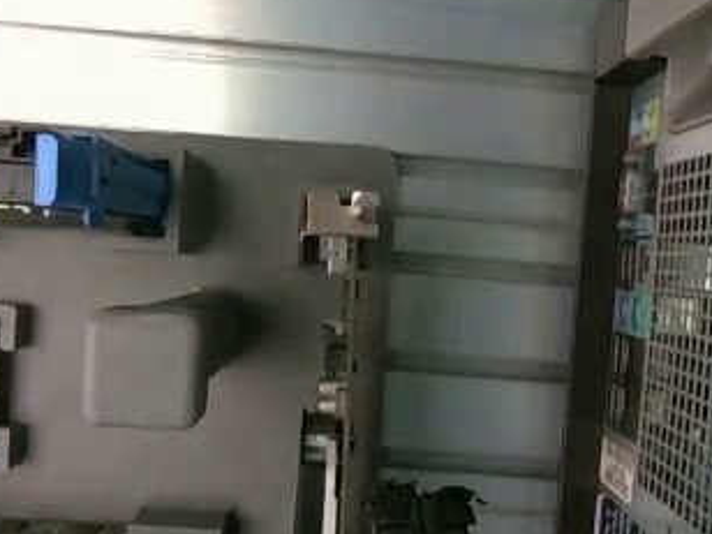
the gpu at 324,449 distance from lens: 29 centimeters
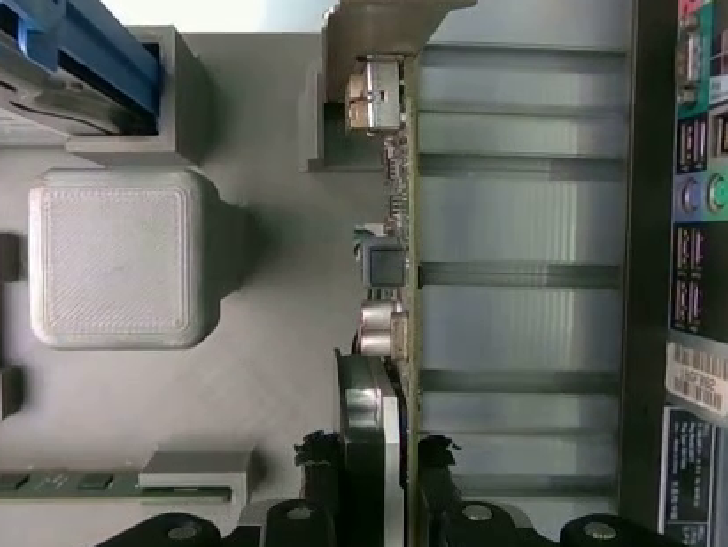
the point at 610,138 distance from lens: 26 centimeters
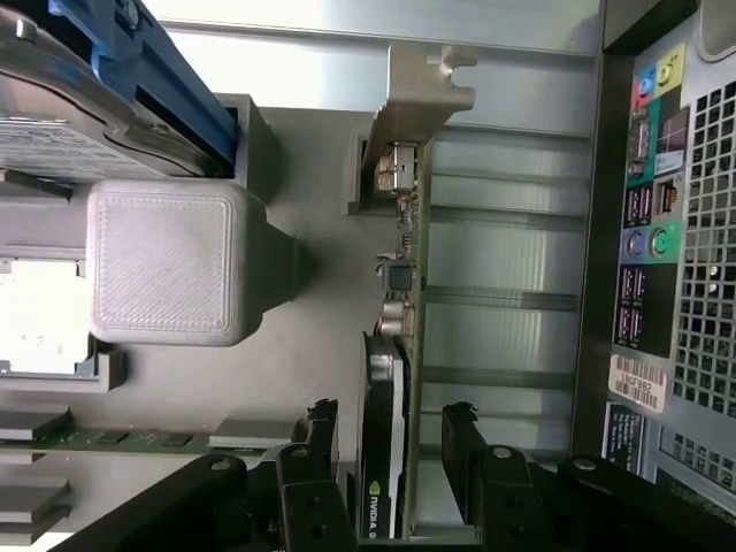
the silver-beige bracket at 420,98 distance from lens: 10 centimeters
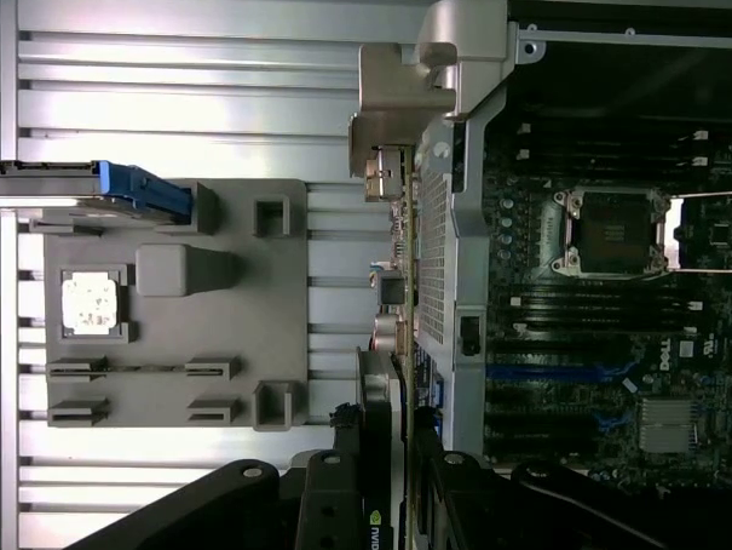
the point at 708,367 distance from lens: 40 centimeters
